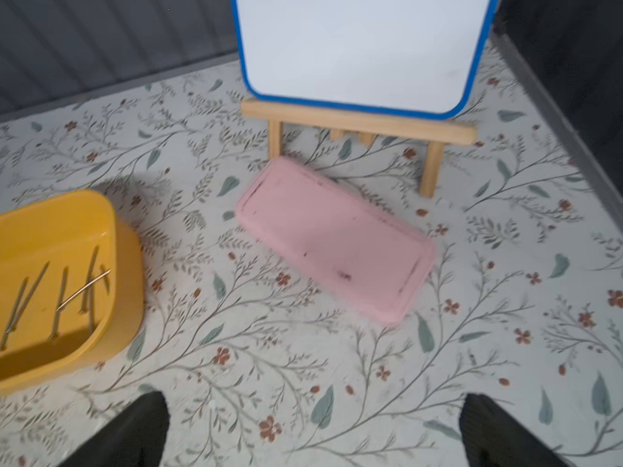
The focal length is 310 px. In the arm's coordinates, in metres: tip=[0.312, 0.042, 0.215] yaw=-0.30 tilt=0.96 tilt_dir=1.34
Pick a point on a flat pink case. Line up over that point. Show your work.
Flat pink case: at (333, 243)
Spot straight below the gripper: (339, 412)
Error right in the picture ≈ -0.003 m
Error up in the picture ≈ 0.137 m
Picture right, in the arm's axes = (cos(yaw), sin(yaw)) = (cos(-0.30), sin(-0.30)) = (0.955, -0.296)
Picture up, in the arm's axes = (-sin(yaw), cos(yaw)) = (0.296, 0.955)
Move = error right × picture right + error up × picture up = -0.003 × (0.955, -0.296) + 0.137 × (0.296, 0.955) = (0.038, 0.132) m
New position = tip + move = (0.312, 0.042) + (0.038, 0.132) = (0.350, 0.174) m
Length of the move = √(0.038² + 0.132²) = 0.137 m
Lined up before the move (within 0.02 m)? 0.137 ≥ 0.02, so no
